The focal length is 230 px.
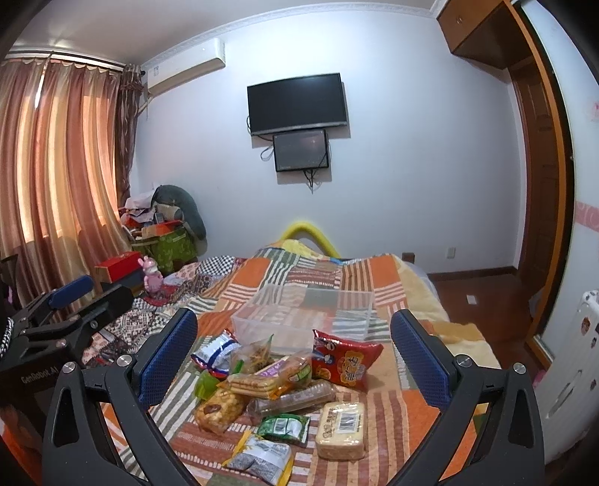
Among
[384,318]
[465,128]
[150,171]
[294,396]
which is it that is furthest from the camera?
[150,171]

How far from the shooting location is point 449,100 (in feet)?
4.06

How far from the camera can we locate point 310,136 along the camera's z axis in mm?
1504

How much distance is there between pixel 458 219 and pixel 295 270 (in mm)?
1528

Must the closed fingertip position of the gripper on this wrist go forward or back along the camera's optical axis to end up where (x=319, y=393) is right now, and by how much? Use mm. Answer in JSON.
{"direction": "forward", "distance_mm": 144}

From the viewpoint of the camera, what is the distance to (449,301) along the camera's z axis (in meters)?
1.40

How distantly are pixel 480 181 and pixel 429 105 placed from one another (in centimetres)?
75.2

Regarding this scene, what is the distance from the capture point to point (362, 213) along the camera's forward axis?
5.525ft

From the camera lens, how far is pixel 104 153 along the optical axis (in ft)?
4.58

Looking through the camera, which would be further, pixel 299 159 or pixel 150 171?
pixel 150 171

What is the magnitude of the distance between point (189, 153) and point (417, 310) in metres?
2.02

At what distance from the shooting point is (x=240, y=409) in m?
0.27

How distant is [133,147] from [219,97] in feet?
3.47

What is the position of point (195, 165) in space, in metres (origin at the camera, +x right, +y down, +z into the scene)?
(-0.842, -0.724, 1.798)

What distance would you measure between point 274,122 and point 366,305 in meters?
1.51

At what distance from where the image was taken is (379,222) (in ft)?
5.51

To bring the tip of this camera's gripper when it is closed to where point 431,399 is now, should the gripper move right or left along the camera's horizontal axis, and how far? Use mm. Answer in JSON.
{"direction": "right", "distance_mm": 53}

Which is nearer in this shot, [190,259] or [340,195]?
[340,195]

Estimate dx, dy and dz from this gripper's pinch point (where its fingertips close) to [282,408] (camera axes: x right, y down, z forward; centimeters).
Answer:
(-1.5, 17.8, 12.8)

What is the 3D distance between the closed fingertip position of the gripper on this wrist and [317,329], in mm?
383

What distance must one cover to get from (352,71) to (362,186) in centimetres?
93.8

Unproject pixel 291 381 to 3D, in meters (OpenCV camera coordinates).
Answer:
(-0.002, 0.178, 0.272)

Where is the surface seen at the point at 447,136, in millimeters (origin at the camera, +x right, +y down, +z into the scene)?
(1207, -877, 1349)

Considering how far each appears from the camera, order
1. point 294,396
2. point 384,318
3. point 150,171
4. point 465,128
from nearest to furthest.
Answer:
point 294,396 → point 384,318 → point 465,128 → point 150,171

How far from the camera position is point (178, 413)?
10.49 inches

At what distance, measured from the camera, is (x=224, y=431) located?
0.758 ft

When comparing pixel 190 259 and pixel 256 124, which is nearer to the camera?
pixel 256 124
